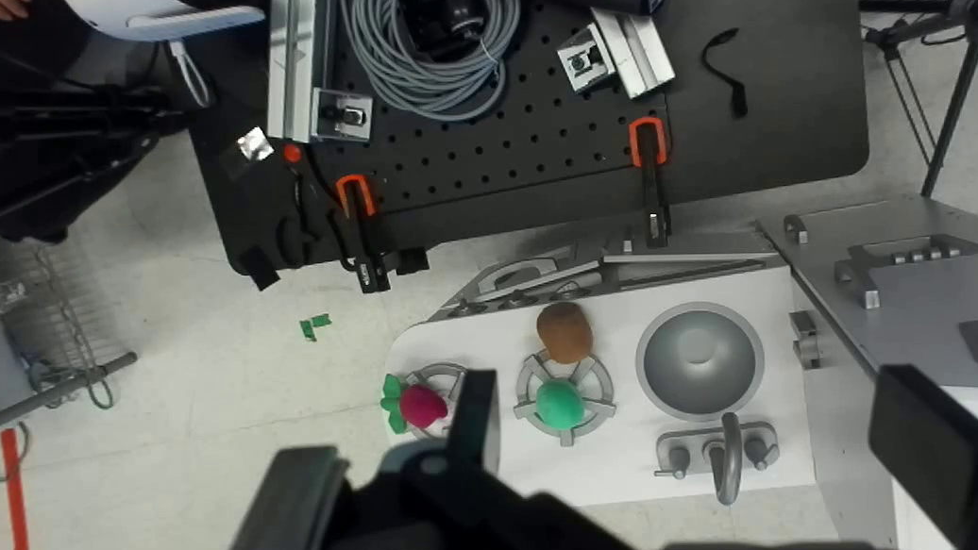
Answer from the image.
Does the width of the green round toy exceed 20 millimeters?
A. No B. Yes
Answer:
B
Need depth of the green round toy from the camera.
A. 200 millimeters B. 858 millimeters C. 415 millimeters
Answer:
B
